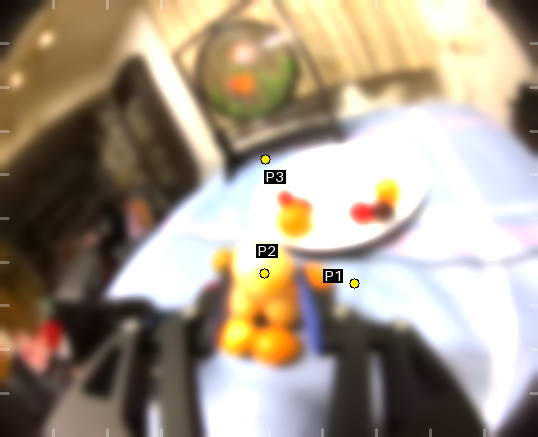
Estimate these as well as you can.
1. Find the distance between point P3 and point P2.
~54.0 cm
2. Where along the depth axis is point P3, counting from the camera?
~60.4 cm
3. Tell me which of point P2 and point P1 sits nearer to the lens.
Point P2
